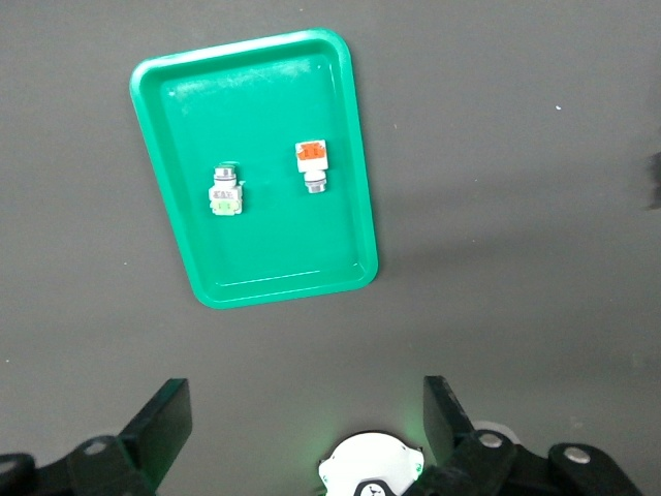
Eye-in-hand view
For the TCP to reach the green tray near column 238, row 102, what translation is needed in the TCP frame? Answer in a sentence. Answer: Reaching the green tray means the fingers travel 11.0 cm left, 22.0 cm up and 35.8 cm forward.
